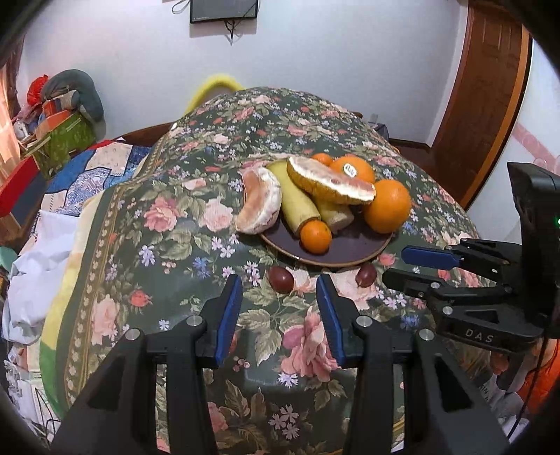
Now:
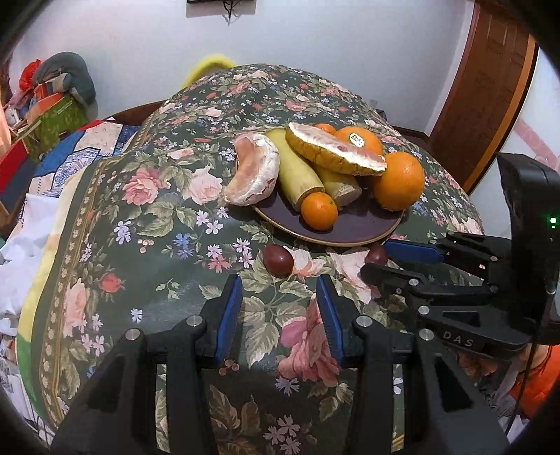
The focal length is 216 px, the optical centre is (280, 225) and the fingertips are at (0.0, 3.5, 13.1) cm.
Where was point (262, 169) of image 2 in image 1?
[267, 203]
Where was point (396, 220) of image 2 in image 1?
[384, 241]
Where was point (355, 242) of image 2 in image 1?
[347, 262]
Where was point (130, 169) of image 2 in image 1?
[149, 198]
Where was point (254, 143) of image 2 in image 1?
[259, 177]
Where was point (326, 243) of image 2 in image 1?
[322, 264]
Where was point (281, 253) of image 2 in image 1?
[284, 273]
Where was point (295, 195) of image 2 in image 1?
[295, 224]
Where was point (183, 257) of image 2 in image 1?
[201, 277]
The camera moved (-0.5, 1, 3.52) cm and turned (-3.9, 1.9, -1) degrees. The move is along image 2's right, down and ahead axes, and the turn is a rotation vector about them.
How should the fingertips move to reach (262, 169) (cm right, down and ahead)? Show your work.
Match in image 1: (267, 203)
Lens distortion: small
With the camera's turn undone = (267, 203) rotated by (3.9, -1.9, 1) degrees = (260, 188)
Parallax in y = 188 - 169 = 19 px
Pixels from centre = 188 - 225 = -37 px
Depth = (focal length * move down - pixels from centre * move ahead) / parallax = (216 * 1 - (-37) * 3.52) / 19 = (216 - (-130.24)) / 19 = 346.24 / 19 = 18.2 cm
Right of the camera = (x - centre x) * depth / focal length = (262 - 280) * 18.2 / 216 = -1.5 cm
Down from the camera = (y - centre y) * depth / focal length = (169 - 225) * 18.2 / 216 = -4.7 cm
From the fingertips = (right, down, depth) - fingertips = (-1.5, -4.7, 18.2) - (0.0, 3.5, 13.1) = (-1.5, -8.2, 5.1) cm
Is that point where the fingertips would close? no
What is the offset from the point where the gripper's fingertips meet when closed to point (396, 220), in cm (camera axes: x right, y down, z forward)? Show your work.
Match in image 1: (384, 241)
Lens distortion: too large to triangulate
Estimated depth ≈ 19.8 cm
Right of the camera ≈ 11.8 cm
Down from the camera ≈ -0.5 cm
From the fingertips = (right, down, depth) - fingertips = (11.8, -0.5, 19.8) - (0.0, 3.5, 13.1) = (11.8, -4.0, 6.7) cm
Is that point where the fingertips would close? no
